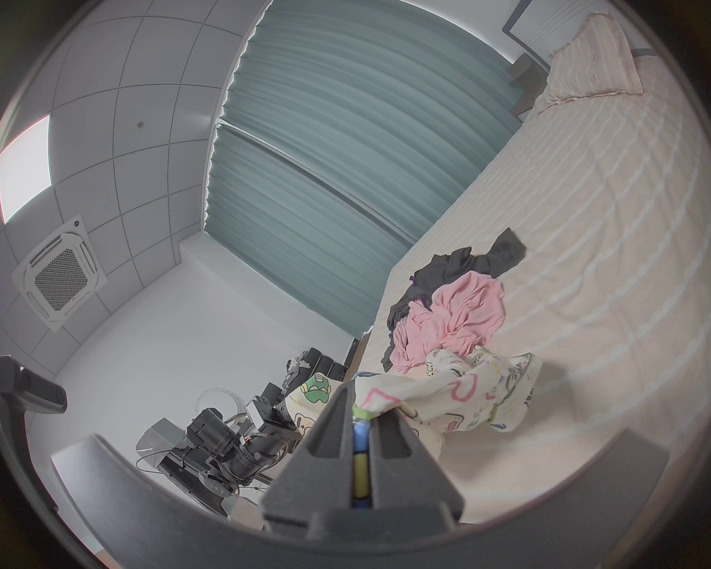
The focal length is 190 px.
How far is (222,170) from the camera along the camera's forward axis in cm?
176.5

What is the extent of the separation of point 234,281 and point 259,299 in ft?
1.356

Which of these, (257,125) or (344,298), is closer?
(257,125)

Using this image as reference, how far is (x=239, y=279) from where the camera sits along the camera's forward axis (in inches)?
90.42

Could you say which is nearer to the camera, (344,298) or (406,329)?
(406,329)

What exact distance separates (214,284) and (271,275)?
0.827m

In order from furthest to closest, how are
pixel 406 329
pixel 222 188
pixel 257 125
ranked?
pixel 222 188 → pixel 257 125 → pixel 406 329

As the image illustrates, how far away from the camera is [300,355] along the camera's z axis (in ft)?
8.035

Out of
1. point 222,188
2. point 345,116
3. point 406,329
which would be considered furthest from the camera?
point 222,188

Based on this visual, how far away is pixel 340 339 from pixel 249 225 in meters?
1.890

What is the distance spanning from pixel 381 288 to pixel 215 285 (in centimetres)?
220.6

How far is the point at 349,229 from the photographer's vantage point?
1.804m

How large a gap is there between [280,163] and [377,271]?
145.8cm

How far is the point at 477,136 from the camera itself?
3.413 feet

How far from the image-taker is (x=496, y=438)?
20.7 centimetres

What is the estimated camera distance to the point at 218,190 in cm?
194.1

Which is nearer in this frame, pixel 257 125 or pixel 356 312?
pixel 257 125

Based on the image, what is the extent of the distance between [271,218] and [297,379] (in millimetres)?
1809

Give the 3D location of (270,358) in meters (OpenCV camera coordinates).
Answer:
(-1.093, 0.950, 2.262)

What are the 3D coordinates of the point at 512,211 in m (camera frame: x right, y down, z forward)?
(0.527, -0.245, 0.505)

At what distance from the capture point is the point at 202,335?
1.957 metres

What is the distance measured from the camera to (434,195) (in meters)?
1.397

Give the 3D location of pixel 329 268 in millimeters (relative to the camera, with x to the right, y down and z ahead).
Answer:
(-295, -182, 2158)
